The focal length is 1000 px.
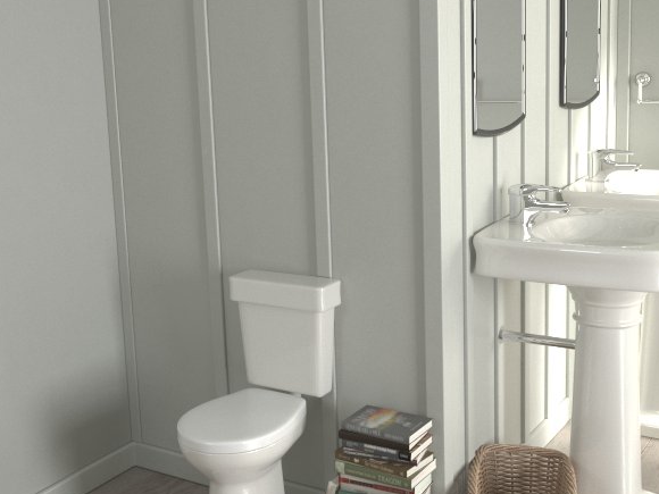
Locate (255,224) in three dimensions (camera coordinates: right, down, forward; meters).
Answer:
(-0.23, -0.07, 3.11)

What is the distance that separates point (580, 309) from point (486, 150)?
53cm

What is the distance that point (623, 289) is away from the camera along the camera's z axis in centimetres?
278

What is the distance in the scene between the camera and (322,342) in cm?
296

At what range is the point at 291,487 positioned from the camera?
3235 millimetres

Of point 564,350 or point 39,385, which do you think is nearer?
point 39,385

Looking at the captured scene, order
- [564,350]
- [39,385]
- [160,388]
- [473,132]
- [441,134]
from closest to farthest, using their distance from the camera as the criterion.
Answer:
[441,134]
[473,132]
[39,385]
[160,388]
[564,350]

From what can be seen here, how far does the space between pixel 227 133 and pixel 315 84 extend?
0.35m

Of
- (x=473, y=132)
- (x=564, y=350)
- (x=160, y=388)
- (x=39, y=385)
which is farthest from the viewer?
(x=564, y=350)

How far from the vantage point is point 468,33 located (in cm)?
285

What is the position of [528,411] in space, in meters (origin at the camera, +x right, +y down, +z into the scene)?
(0.66, 0.55, 3.56)

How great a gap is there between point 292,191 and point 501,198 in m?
0.65

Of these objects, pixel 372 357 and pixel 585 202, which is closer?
pixel 372 357

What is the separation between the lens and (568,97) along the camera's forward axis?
3662 millimetres

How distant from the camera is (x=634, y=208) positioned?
3.53 meters

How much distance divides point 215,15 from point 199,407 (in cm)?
118

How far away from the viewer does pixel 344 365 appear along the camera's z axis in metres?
3.06

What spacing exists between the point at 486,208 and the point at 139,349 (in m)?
1.27

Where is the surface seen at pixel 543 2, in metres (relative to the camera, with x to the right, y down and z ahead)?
(0.69, -0.80, 3.41)

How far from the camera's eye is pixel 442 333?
287cm

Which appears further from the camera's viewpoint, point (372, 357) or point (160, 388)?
point (160, 388)

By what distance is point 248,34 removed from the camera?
9.77 ft

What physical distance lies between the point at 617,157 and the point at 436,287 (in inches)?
69.7
